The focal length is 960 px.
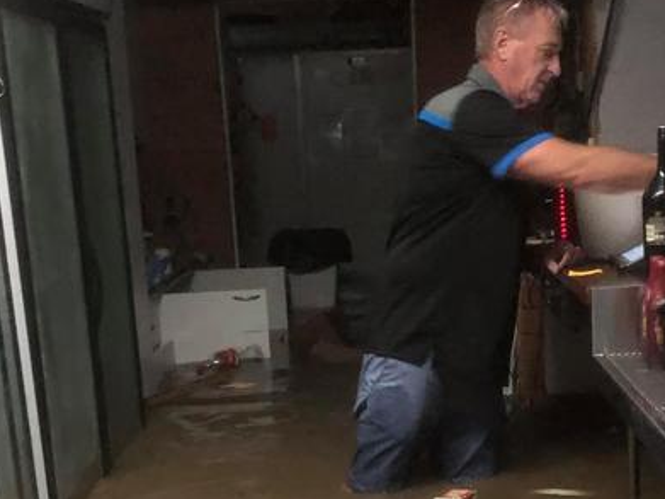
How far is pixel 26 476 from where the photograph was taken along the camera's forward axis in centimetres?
257

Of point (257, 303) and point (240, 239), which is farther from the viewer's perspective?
point (240, 239)

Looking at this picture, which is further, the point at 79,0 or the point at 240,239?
the point at 240,239

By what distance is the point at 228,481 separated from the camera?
2.98 m

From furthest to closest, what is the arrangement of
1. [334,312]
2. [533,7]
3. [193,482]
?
[334,312] → [193,482] → [533,7]

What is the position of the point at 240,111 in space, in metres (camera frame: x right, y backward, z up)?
(-0.54, -5.79, 0.82)

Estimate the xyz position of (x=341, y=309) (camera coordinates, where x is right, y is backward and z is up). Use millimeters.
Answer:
(46, -5138, -318)

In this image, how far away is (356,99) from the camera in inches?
229

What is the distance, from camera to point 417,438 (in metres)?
2.74

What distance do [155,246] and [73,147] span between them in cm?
219

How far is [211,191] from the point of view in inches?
216

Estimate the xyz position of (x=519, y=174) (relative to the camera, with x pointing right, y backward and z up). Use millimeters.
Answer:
(454, -2326, 182)

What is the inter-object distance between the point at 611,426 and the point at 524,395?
0.35 m

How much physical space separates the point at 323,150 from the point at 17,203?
3483 millimetres

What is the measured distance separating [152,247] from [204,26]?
133cm

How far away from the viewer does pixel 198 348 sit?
14.1 feet

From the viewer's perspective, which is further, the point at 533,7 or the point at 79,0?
the point at 79,0

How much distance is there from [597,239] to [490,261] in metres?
0.30

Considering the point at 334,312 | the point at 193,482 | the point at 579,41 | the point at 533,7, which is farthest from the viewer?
the point at 334,312

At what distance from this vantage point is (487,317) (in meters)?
2.60

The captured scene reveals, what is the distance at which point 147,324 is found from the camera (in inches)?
154

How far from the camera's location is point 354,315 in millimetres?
5149

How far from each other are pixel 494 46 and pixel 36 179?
4.44ft
